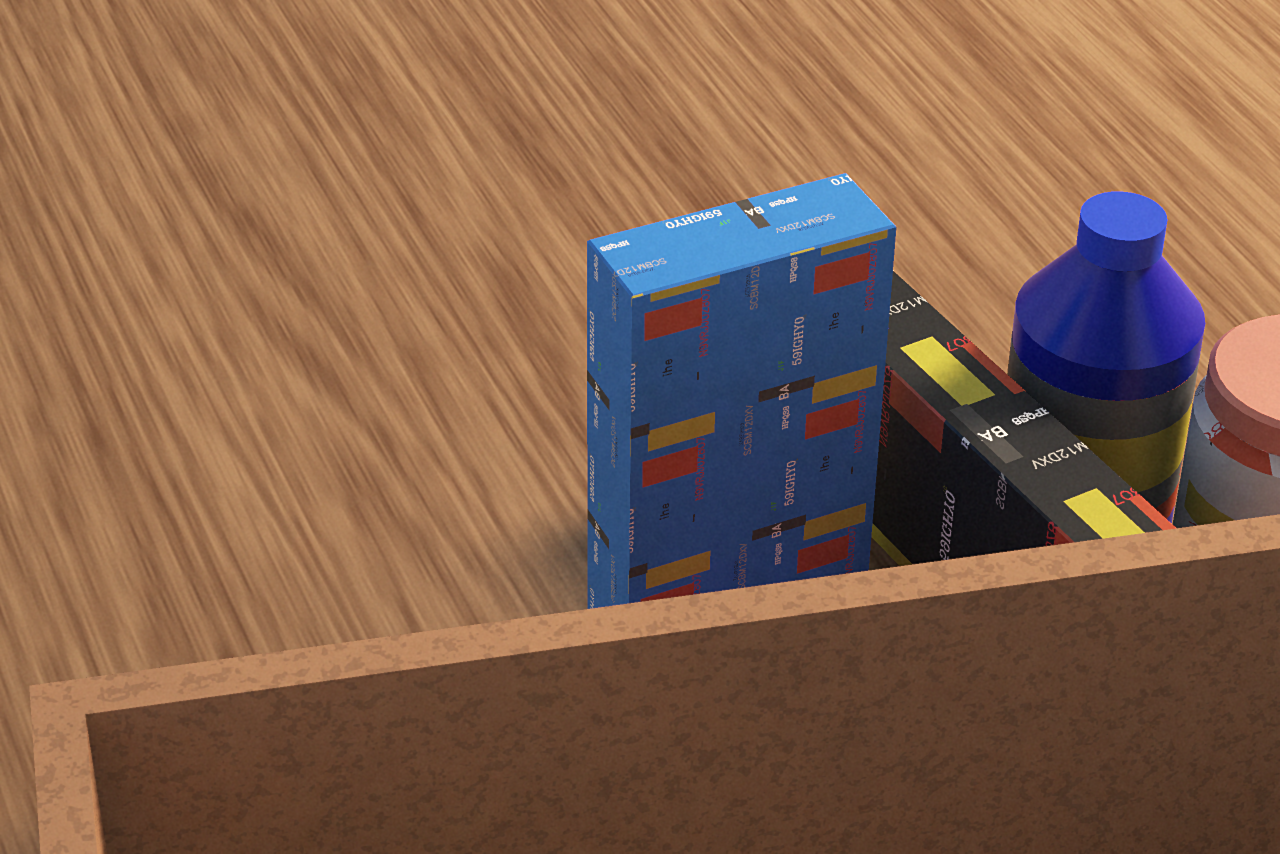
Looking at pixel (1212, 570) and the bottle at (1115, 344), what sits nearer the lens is pixel (1212, 570).
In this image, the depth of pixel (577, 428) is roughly 1.108 meters.
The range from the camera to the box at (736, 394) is 0.935 meters.
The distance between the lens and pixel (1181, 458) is 1.036 meters.
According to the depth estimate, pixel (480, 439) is 1.102 meters from the camera.
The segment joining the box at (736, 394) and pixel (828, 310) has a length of 0.041 meters.
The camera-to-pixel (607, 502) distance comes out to 0.964 meters.
